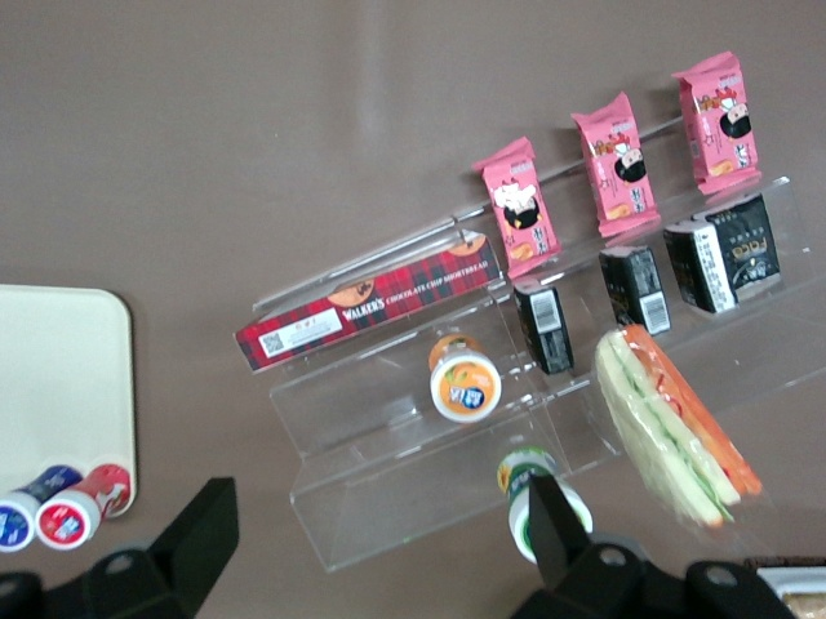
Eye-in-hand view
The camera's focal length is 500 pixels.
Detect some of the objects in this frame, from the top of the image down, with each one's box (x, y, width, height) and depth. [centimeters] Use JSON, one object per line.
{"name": "pink snack packet", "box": [674, 52, 87, 143], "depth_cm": 45.9}
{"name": "pink snack packet", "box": [572, 93, 88, 144], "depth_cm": 46.7}
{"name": "pink snack packet", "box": [472, 137, 89, 142], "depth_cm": 47.4}
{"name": "black small box", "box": [694, 195, 86, 105], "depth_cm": 42.4}
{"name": "black small box", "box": [663, 221, 74, 92], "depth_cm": 40.6}
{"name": "red plaid biscuit box", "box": [235, 232, 266, 139], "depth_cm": 43.6}
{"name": "black small box", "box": [599, 246, 72, 89], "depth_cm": 40.6}
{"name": "black small box", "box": [515, 280, 59, 94], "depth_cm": 41.1}
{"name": "white plastic tray", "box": [0, 285, 137, 219], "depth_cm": 55.4}
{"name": "wrapped sandwich", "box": [595, 325, 166, 202], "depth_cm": 33.8}

